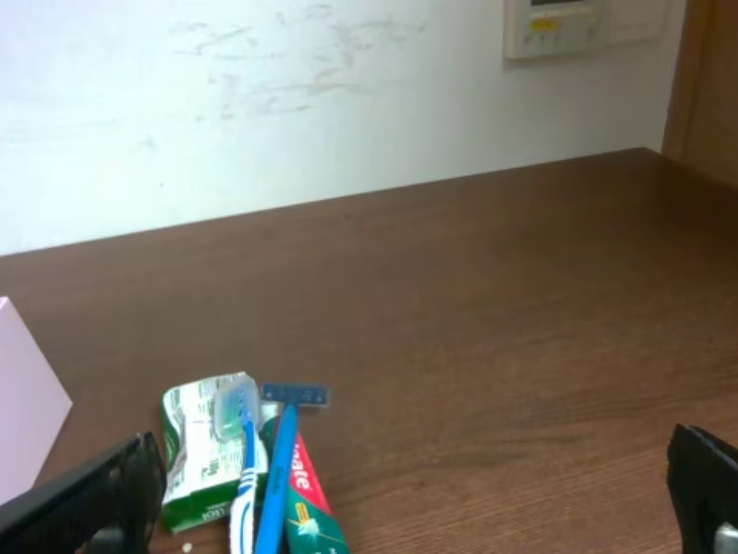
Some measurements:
Operator: To get the tool pointing straight at the toothpaste tube located at [315, 517], which way do I go and by how much? Use millimetres.
Robot: 44mm left, 143mm down
Operator: How far ahead of your fingertips is the small green-and-white Dettol carton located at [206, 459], counting only the way the gripper faces? Use millimetres.
Robot: 130mm
Operator: Please state the horizontal and vertical adjustment that aligns the gripper's axis with the small green-and-white Dettol carton. Use millimetres.
Robot: 106mm left, 130mm down
Operator: What's the camera depth reading for the toothpaste tube located at [315, 517]? Use millimetres.
Robot: 249mm
